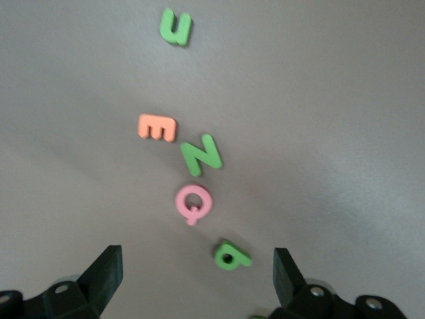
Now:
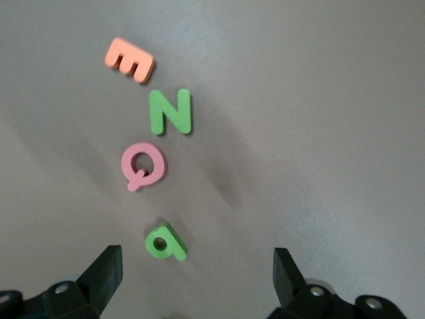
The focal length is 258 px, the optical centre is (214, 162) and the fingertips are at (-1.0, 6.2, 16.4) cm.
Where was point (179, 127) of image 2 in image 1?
[212, 164]
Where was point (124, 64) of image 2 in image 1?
[153, 132]
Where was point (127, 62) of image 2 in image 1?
[155, 129]
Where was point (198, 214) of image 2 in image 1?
[249, 226]
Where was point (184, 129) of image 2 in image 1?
[216, 165]
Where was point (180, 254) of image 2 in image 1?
[245, 261]
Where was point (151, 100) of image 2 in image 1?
[183, 151]
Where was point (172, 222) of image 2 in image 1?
[231, 239]
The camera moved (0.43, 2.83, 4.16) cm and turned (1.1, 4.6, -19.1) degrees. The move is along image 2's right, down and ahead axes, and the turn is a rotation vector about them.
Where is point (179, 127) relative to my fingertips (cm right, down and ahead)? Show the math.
In image 1: (212, 164)
Lens distortion: small
Corrected for the turn = (212, 164) rotated by (-1.1, -4.6, 19.1) degrees = (190, 165)
Shift in y = 165 − 127 = 38 px
Pixels from centre = 165 − 162 = 3 px
Depth = (focal length × move down − pixels from centre × move ahead) ÷ shift = (258 × 2.83 − 3 × 4.16) ÷ 38 = (730.14 − 12.48) ÷ 38 = 717.66 ÷ 38 = 18.9 cm
Right of the camera = (x − centre x) × depth ÷ focal length = (179 − 214) × 18.9 ÷ 258 = -2.6 cm
Down from the camera = (y − centre y) × depth ÷ focal length = (127 − 162) × 18.9 ÷ 258 = -2.6 cm
From the fingertips = (right, down, depth) − fingertips = (-2.6, -2.6, 18.9) − (-1.0, 6.2, 16.4) = (-1.6, -8.8, 2.5) cm
Between the fingers? no
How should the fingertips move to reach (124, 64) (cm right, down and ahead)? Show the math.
In image 1: (153, 132)
Lens distortion: small
Corrected for the turn = (153, 132) rotated by (-1.1, -4.6, 19.1) degrees = (144, 114)
Shift in y = 114 − 64 = 50 px
Pixels from centre = 114 − 162 = -48 px
Depth = (focal length × move down − pixels from centre × move ahead) ÷ shift = (258 × 2.83 − (-48) × 4.16) ÷ 50 = (730.14 − (-199.68)) ÷ 50 = 929.82 ÷ 50 = 18.6 cm
Right of the camera = (x − centre x) × depth ÷ focal length = (124 − 214) × 18.6 ÷ 258 = -6.5 cm
Down from the camera = (y − centre y) × depth ÷ focal length = (64 − 162) × 18.6 ÷ 258 = -7.1 cm
From the fingertips = (right, down, depth) − fingertips = (-6.5, -7.1, 18.6) − (-1.0, 6.2, 16.4) = (-5.5, -13.3, 2.2) cm
Between the fingers? no
